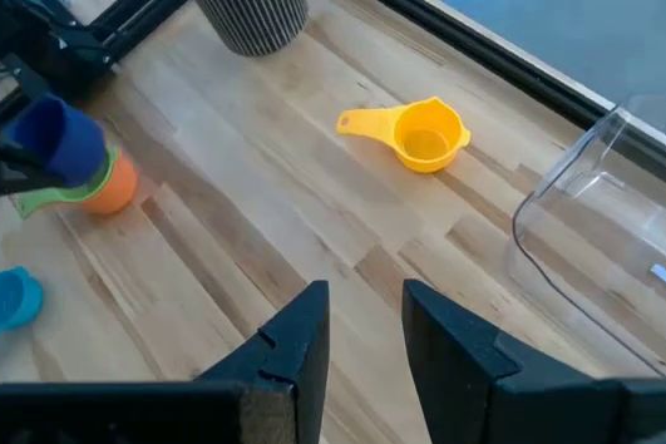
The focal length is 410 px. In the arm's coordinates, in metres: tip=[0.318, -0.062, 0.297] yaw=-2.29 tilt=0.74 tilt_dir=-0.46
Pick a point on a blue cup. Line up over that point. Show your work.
Blue cup: pixel (52, 131)
Where the gripper would land: (416, 353)
Error right in the picture: about -0.306 m
Error up in the picture: about 0.189 m
Picture right, in the arm's axes = (cos(yaw), sin(yaw)) = (cos(-2.29), sin(-2.29)) = (-0.659, -0.752)
Picture up, in the arm's axes = (-sin(yaw), cos(yaw)) = (0.752, -0.659)
Move = error right * picture right + error up * picture up = -0.306 * (-0.659, -0.752) + 0.189 * (0.752, -0.659) = (0.344, 0.106) m
New position = tip + move = (0.318, -0.062) + (0.344, 0.106) = (0.662, 0.044) m
Distance to move = sqrt(0.344^2 + 0.106^2) = 0.360 m
Lined up before the move (within 0.02 m)? 0.360 >= 0.02, so no
